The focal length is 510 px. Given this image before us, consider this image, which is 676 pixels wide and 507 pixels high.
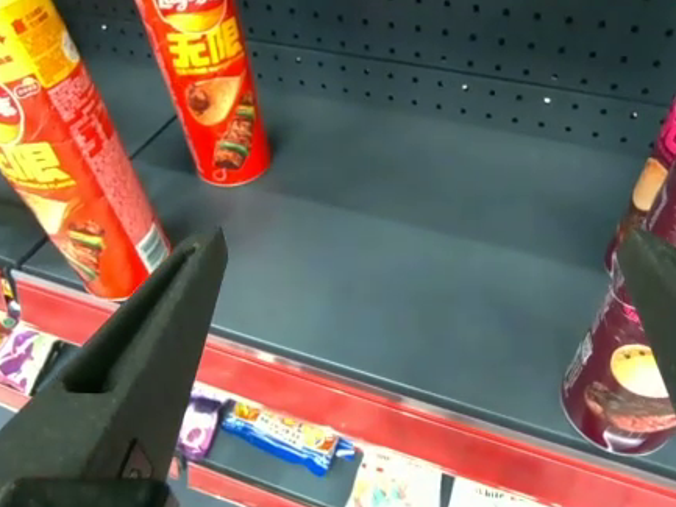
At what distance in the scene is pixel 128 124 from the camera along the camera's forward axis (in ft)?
1.777

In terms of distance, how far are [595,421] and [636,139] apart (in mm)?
289

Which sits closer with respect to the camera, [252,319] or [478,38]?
[252,319]

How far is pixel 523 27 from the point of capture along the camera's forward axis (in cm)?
41.6

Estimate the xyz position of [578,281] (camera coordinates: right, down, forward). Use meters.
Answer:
(0.176, 0.021, 0.360)

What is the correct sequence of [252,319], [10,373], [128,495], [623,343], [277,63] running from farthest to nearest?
[10,373], [277,63], [252,319], [623,343], [128,495]

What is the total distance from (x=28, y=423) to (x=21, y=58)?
23.0 centimetres

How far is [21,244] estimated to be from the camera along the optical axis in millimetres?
434

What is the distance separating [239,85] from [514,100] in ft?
0.803

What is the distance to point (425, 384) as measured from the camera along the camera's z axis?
0.316 metres

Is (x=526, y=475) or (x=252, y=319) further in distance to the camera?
(x=252, y=319)

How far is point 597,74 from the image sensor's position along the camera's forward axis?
1.371ft

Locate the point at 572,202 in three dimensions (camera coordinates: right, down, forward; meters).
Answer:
(0.196, -0.043, 0.414)

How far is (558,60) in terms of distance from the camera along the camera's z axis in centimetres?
42.3

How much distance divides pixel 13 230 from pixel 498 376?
402 millimetres

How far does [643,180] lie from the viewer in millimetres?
304

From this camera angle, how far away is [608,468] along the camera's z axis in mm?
274

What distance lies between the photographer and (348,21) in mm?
476

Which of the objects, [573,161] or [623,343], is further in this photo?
[573,161]

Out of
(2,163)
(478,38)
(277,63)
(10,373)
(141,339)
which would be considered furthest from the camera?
(10,373)

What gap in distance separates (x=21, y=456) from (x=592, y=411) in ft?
0.882

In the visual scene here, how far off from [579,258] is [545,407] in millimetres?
130

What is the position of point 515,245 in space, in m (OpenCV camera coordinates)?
(0.138, -0.006, 0.387)
